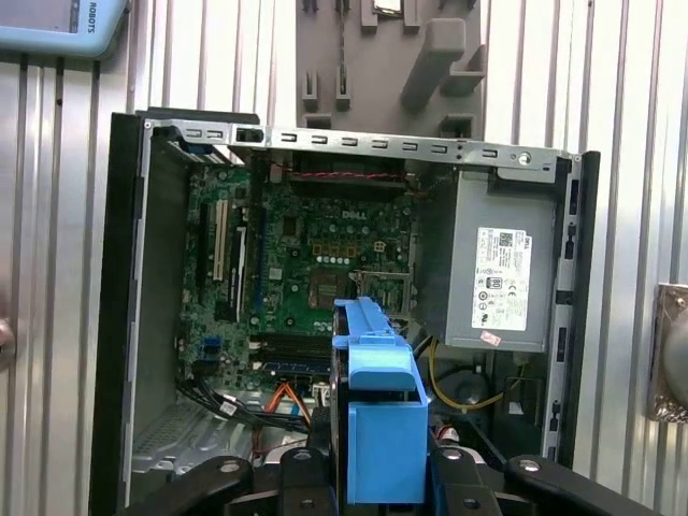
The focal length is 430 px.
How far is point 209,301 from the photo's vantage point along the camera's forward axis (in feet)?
1.526

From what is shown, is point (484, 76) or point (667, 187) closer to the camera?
point (484, 76)

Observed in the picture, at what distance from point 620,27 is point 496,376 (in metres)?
0.427

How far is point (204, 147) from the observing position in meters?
0.333

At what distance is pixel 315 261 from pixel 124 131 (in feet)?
0.743

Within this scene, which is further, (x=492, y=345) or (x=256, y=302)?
(x=256, y=302)

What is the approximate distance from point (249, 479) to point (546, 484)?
0.072 m

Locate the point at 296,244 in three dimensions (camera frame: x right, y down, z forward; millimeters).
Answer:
(-49, -20, 466)

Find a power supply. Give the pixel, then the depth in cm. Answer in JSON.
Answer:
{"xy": [500, 280], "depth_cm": 32.9}

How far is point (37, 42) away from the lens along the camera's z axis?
440mm

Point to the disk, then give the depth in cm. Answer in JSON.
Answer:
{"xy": [378, 413], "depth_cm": 11.0}

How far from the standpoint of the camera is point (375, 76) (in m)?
0.475

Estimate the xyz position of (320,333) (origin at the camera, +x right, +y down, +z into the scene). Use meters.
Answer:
(-0.022, 0.077, 0.467)

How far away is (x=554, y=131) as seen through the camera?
489 mm

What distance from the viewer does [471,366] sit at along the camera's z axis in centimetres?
48.3

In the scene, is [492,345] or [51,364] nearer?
[492,345]

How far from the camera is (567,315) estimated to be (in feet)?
1.052

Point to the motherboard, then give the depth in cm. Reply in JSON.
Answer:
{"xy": [324, 259], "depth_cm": 46.1}

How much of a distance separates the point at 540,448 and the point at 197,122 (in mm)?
357

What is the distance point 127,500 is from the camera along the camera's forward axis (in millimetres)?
315
